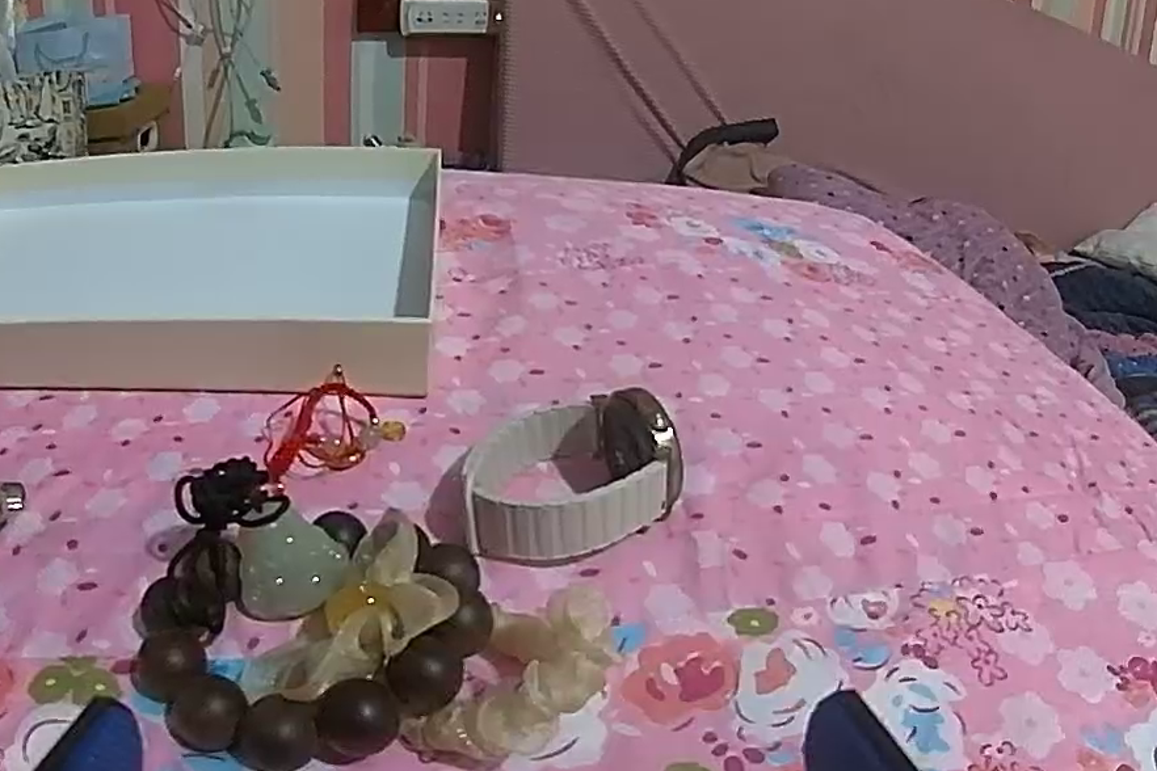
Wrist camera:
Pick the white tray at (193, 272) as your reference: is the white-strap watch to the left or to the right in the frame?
Right.

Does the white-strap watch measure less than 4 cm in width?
No.

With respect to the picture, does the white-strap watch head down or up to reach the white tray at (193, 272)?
Up.

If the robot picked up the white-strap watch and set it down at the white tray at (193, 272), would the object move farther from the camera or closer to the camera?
Farther.

